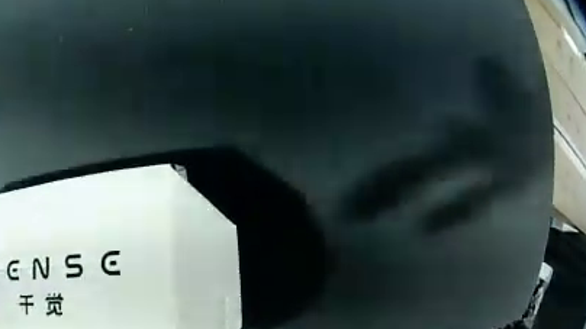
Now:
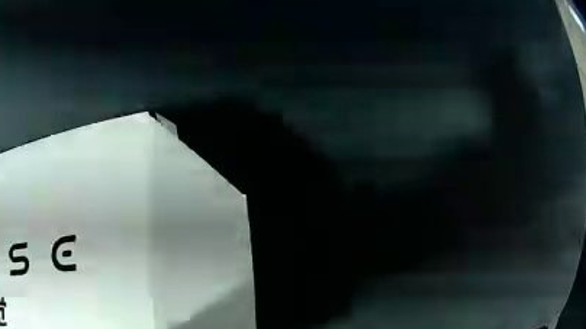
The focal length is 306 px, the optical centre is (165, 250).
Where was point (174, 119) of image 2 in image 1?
[185, 164]
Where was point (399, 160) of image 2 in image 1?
[358, 191]
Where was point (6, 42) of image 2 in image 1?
[30, 82]
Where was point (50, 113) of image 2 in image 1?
[73, 151]
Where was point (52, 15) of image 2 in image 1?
[73, 61]
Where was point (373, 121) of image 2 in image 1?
[337, 161]
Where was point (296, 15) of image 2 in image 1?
[280, 74]
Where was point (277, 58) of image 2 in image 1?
[262, 113]
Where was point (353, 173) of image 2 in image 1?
[319, 203]
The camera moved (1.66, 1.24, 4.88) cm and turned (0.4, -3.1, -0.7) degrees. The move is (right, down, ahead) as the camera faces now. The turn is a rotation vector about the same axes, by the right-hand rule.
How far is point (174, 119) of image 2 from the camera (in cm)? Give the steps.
Match in image 1: (185, 164)
Lens distortion: too large to triangulate
Depth ≈ 15.6 cm
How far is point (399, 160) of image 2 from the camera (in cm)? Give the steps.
Match in image 1: (358, 191)
Lens distortion: too large to triangulate
Depth ≈ 13.4 cm
